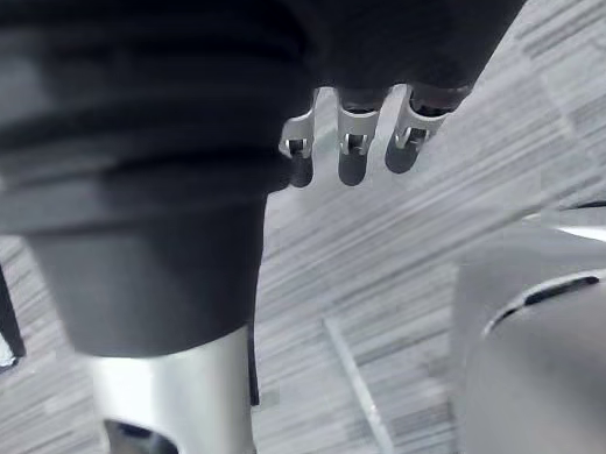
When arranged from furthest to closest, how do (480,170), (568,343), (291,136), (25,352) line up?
(25,352) → (480,170) → (291,136) → (568,343)

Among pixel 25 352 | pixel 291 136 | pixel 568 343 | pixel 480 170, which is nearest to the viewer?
pixel 568 343

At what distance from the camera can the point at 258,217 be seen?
60 millimetres

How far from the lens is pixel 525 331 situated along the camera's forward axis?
12.3 cm

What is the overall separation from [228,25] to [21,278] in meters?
1.27

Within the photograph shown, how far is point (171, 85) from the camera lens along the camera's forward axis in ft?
0.15

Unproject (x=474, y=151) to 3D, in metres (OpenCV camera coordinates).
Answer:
(0.264, -0.114, 0.551)

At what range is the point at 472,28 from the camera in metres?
0.08

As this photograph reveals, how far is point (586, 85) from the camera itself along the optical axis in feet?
1.65

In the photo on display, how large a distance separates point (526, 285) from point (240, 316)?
0.500 ft

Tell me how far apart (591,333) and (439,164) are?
19.84 inches

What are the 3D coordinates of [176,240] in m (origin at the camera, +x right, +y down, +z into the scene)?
(-0.018, 0.002, 0.049)

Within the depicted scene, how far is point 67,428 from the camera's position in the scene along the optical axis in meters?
0.88

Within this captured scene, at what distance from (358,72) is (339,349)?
577 mm

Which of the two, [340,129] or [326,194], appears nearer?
[340,129]

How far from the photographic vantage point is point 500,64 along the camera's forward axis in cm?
55.2

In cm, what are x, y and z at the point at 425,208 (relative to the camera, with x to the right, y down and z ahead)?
(19.8, -2.8, 57.0)

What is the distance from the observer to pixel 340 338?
60.3 centimetres

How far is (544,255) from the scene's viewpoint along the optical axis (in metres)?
0.22

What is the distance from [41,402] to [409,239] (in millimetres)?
1072

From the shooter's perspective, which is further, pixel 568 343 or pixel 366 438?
pixel 366 438

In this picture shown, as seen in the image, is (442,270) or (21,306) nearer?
(442,270)
